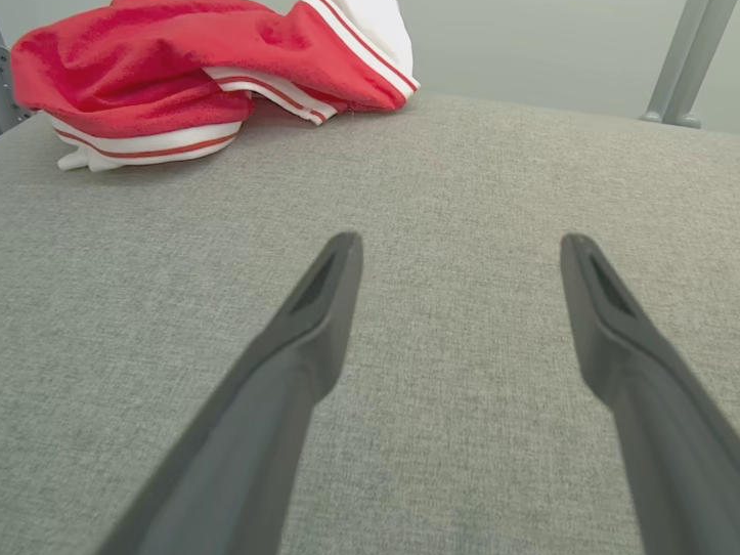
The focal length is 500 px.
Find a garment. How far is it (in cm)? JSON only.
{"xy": [142, 73], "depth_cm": 24.5}
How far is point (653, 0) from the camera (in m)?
0.613
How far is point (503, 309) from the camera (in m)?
0.207
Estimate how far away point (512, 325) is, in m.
0.201
